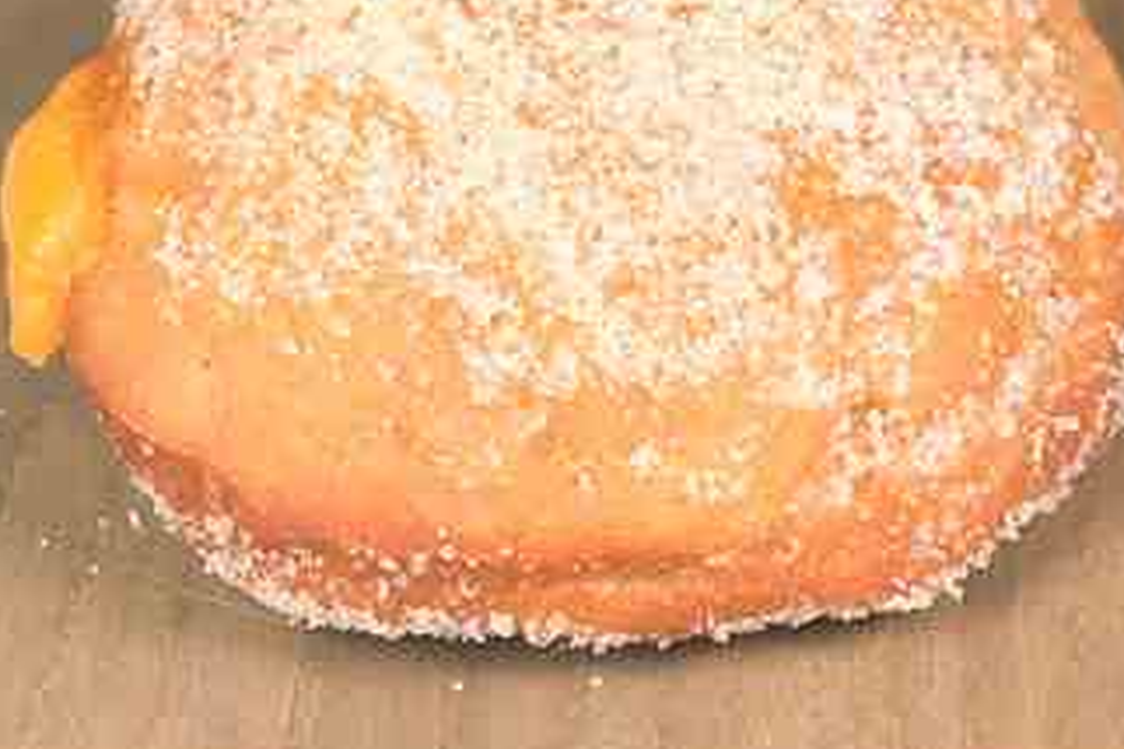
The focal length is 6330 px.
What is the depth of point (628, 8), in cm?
52.1
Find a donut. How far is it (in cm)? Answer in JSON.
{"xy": [593, 215], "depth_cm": 50.8}
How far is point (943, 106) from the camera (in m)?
0.519
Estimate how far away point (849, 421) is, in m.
0.505
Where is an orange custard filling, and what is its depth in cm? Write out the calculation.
Position in the image: (54, 208)
Opposite edges: (29, 362), (85, 61)
Apparent span = √((85 − 29)² + (362 − 61)²) = 306 px
Actual span ≈ 2.5 cm
Depth = focal length × actual span ÷ apparent span = 6330 × 2.5 ÷ 306 = 51.7 cm
